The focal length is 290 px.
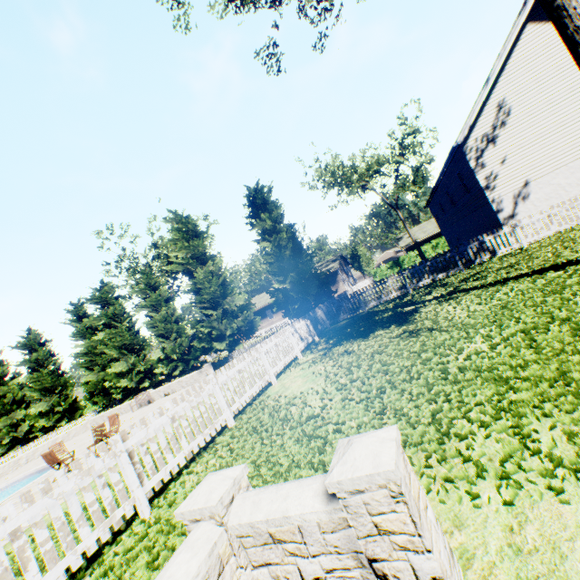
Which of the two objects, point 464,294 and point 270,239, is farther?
point 270,239

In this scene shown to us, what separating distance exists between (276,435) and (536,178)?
661 inches

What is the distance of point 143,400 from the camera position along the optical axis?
22.8 meters

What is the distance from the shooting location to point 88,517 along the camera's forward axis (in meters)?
5.79

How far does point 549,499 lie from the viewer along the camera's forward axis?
212 centimetres

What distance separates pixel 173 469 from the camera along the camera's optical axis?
5.54 metres

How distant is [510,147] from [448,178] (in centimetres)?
572

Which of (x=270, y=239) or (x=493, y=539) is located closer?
(x=493, y=539)

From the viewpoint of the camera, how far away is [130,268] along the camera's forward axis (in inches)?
1473

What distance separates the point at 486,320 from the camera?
619 centimetres

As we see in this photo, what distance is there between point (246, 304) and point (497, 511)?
74.2 ft

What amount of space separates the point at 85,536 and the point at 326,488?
4321 millimetres

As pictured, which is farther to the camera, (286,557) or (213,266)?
(213,266)

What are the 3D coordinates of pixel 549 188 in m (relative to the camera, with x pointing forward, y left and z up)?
(13.77, -12.33, 4.80)

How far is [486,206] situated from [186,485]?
1784 centimetres

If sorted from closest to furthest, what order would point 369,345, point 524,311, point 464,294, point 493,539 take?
point 493,539, point 524,311, point 369,345, point 464,294

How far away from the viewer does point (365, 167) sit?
36750 mm

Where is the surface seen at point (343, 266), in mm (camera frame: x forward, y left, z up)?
(46031, -8415, 3668)

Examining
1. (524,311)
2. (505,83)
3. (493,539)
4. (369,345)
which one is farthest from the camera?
(505,83)

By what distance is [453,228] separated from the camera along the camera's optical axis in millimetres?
25875

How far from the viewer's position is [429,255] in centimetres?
3816

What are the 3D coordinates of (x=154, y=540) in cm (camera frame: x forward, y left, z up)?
(384, 179, -331)

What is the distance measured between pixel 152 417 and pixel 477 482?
17.6 ft
